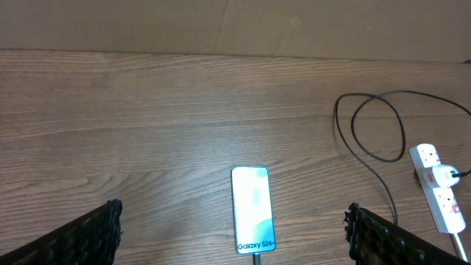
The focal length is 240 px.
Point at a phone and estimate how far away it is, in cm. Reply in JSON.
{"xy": [254, 225], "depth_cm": 44.9}
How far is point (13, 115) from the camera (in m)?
0.41
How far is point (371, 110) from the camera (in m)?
0.61
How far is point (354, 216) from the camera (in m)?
0.09
